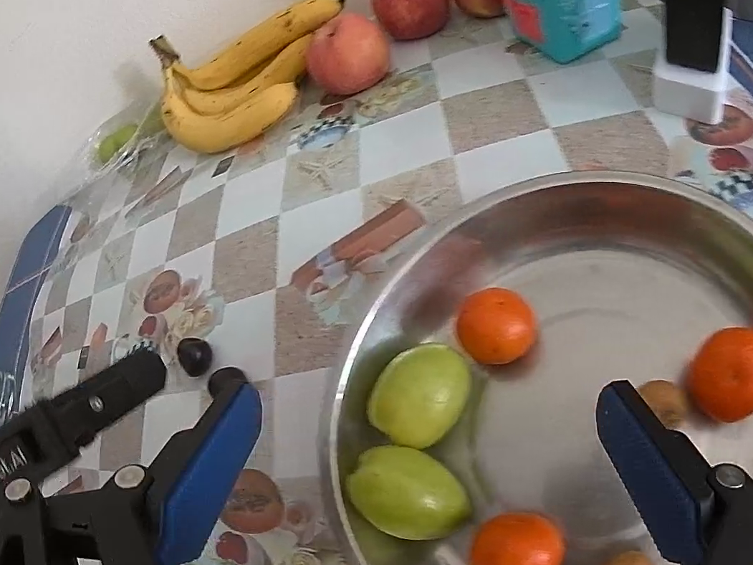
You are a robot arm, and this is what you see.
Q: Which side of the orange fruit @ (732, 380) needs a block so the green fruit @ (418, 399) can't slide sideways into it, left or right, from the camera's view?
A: left
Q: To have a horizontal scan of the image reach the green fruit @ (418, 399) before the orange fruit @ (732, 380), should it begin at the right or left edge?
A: left
